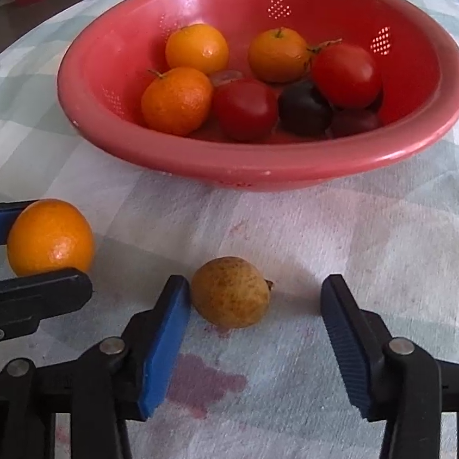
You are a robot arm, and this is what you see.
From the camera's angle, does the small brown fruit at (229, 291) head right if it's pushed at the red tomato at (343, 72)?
Yes.
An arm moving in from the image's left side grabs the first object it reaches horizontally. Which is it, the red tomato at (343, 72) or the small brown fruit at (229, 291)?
The small brown fruit.
